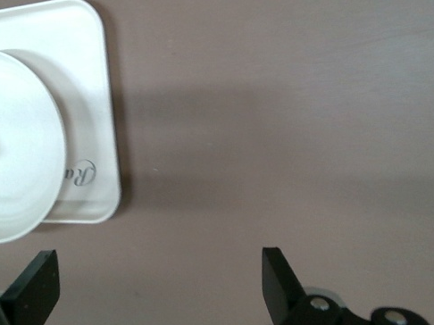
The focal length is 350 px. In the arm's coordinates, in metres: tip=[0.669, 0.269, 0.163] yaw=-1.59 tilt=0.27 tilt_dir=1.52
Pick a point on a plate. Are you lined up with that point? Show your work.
Plate: pixel (12, 182)
Where the gripper would land: (218, 174)
Offset right in the picture: about -0.225 m
Offset up in the picture: about -0.018 m
Picture right, in the arm's axes = (cos(yaw), sin(yaw)) = (cos(-1.59), sin(-1.59)) = (-0.019, -1.000)
Picture up, in the arm's axes = (-sin(yaw), cos(yaw)) = (1.000, -0.019)
Move = offset right * picture right + offset up * picture up = -0.225 * (-0.019, -1.000) + (-0.018) * (1.000, -0.019) = (-0.014, 0.225) m
Goal = tip + move = (0.669, 0.269) + (-0.014, 0.225) = (0.655, 0.494) m
Distance to move = sqrt((-0.014)^2 + 0.225^2) = 0.225 m
Lined up (within 0.02 m)? 0.225 >= 0.02, so no
